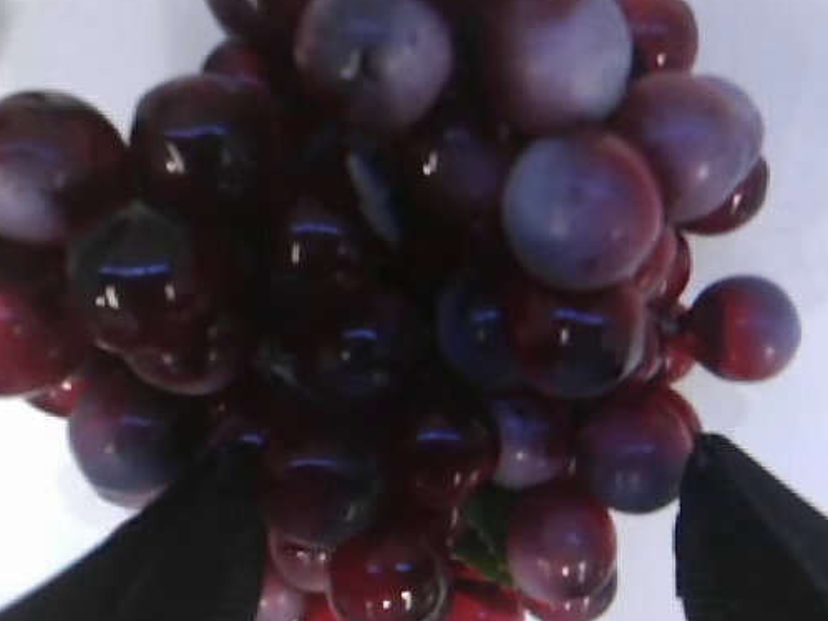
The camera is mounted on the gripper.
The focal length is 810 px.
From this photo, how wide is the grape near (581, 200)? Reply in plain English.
Something like 1.8 cm.
